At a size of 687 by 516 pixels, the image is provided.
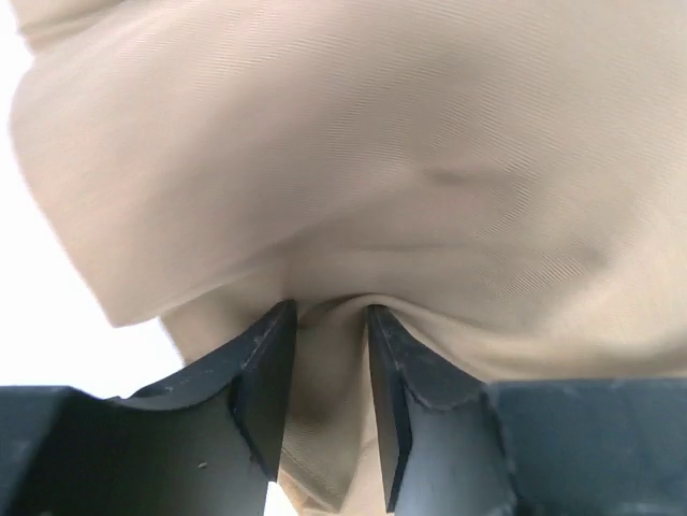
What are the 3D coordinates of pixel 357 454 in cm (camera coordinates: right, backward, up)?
(0.5, -16.5, -7.5)

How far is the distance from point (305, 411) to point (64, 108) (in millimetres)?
133

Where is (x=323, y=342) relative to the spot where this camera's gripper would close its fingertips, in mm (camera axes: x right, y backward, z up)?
(-3, -7, -13)

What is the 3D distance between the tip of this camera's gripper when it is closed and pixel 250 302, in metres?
0.03

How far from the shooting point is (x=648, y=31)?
0.12 meters

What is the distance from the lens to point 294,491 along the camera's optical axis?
0.17 meters

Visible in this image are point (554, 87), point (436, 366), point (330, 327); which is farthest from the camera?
point (330, 327)

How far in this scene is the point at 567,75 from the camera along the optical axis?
0.410 feet

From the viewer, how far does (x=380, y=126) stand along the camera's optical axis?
0.432 feet

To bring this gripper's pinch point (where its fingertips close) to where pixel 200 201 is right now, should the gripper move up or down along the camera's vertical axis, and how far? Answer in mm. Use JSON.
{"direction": "up", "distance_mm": 37}

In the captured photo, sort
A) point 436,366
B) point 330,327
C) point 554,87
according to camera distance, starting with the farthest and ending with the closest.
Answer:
1. point 330,327
2. point 554,87
3. point 436,366

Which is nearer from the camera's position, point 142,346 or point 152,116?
point 152,116

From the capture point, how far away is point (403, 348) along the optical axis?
0.360ft

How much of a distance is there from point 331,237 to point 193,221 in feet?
0.16

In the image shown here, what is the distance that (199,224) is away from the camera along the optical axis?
144 mm

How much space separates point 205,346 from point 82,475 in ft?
0.18

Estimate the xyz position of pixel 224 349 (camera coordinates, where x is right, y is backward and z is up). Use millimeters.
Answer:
(-31, -108, -22)

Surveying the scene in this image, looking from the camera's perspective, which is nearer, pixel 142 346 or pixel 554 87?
pixel 554 87

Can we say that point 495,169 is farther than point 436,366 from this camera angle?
Yes

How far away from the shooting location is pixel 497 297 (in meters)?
0.15

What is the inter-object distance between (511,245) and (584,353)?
0.157 ft

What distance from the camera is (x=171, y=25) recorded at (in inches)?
4.99

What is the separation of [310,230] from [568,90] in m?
0.09

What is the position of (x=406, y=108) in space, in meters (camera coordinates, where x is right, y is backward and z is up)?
(0.018, -0.130, 0.048)

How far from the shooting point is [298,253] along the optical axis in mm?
149

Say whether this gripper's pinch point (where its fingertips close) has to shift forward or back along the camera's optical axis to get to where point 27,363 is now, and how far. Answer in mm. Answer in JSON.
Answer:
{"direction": "forward", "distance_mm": 27}

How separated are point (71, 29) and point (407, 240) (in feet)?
0.42
